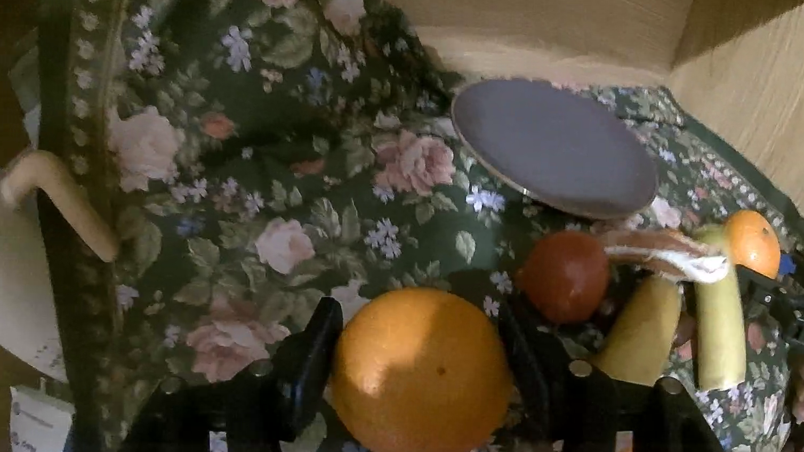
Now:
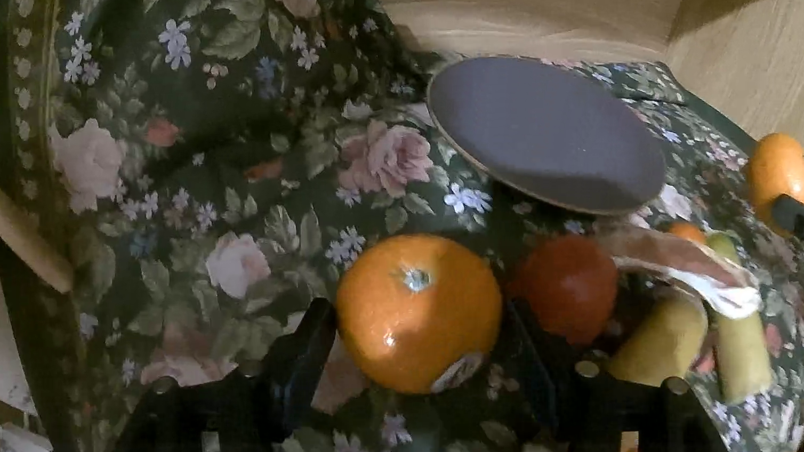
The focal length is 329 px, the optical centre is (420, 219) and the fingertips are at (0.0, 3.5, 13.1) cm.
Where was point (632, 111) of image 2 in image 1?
[633, 132]
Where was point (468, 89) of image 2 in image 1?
[486, 107]
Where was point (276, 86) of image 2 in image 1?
[322, 94]
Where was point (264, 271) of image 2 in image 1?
[309, 252]
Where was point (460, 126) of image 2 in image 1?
[480, 138]
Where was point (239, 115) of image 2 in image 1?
[288, 117]
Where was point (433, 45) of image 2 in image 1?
[455, 65]
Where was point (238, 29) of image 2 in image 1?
[293, 41]
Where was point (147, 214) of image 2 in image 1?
[196, 198]
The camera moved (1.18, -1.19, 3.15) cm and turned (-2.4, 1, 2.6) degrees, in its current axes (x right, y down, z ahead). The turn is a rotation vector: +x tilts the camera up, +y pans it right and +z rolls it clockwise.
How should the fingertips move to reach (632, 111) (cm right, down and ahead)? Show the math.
In image 1: (633, 132)
Lens distortion: too large to triangulate
Depth by eye: about 24.4 cm
Right of the camera: about 19.5 cm
Down from the camera: about -10.0 cm
Offset = (right, down, depth) - fingertips = (19.5, -10.0, 24.4) - (0.0, 3.5, 13.1) = (19.5, -13.5, 11.3) cm
Would closing now pinch that exact spot? no
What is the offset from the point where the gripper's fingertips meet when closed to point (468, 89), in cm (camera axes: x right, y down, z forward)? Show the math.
In image 1: (486, 107)
Lens distortion: small
Without the rotation = (486, 107) rotated by (2.4, -1, -2.6) degrees = (476, 89)
Parallax in x = 476 - 468 = 8 px, too small to triangulate
Depth by eye: about 24.6 cm
Right of the camera: about 3.8 cm
Down from the camera: about -10.4 cm
Offset = (right, down, depth) - fingertips = (3.8, -10.4, 24.6) - (0.0, 3.5, 13.1) = (3.8, -13.9, 11.5) cm
Would closing now pinch that exact spot? no
